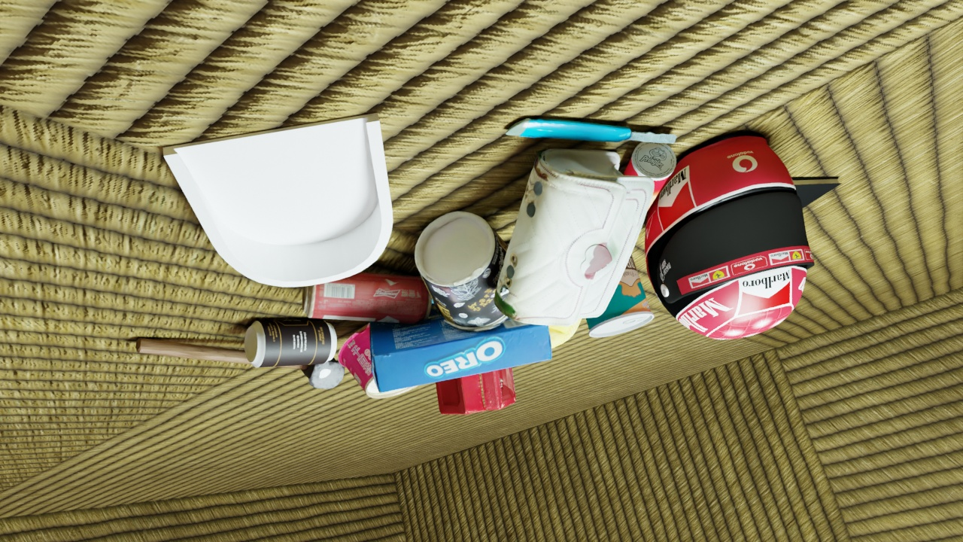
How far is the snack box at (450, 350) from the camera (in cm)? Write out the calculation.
Edges: (371, 357), (548, 332)
Actual span across the view ≈ 25.6 cm
Span in pixels = sqrt((548 - 371)^2 + (357 - 332)^2) = 179 px
Focal length ≈ 690 px
Depth = focal length * actual span / span in pixels = 690 * 25.6 / 179 = 98.7 cm
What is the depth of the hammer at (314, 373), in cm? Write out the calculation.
Edges: (137, 350), (342, 377)
Actual span across the view ≈ 33.4 cm
Span in pixels = sqrt((342 - 137)^2 + (377 - 350)^2) = 207 px
Depth = focal length * actual span / span in pixels = 690 * 33.4 / 207 = 111.3 cm
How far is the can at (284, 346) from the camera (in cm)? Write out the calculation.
Edges: (244, 343), (337, 339)
Actual span across the view ≈ 14.7 cm
Span in pixels = sqrt((337 - 244)^2 + (343 - 339)^2) = 93 px
Depth = focal length * actual span / span in pixels = 690 * 14.7 / 93 = 109.1 cm
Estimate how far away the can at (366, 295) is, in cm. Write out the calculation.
Edges: (304, 294), (430, 301)
Actual span across the view ≈ 17.2 cm
Span in pixels = sqrt((430 - 304)^2 + (301 - 294)^2) = 126 px
Depth = focal length * actual span / span in pixels = 690 * 17.2 / 126 = 94.2 cm
